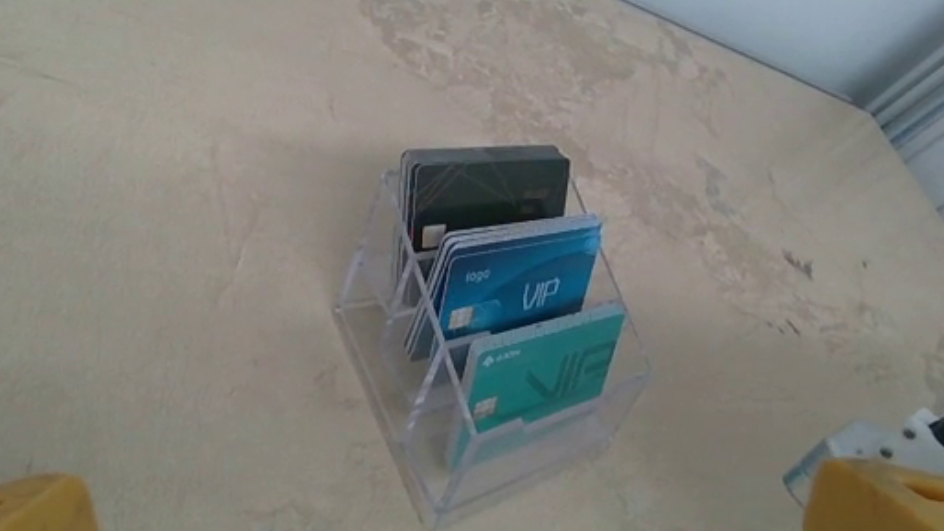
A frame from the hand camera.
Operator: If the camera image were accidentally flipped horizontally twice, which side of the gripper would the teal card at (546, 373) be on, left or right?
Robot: right
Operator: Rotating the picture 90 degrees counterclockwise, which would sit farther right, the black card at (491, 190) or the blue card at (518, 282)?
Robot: the blue card
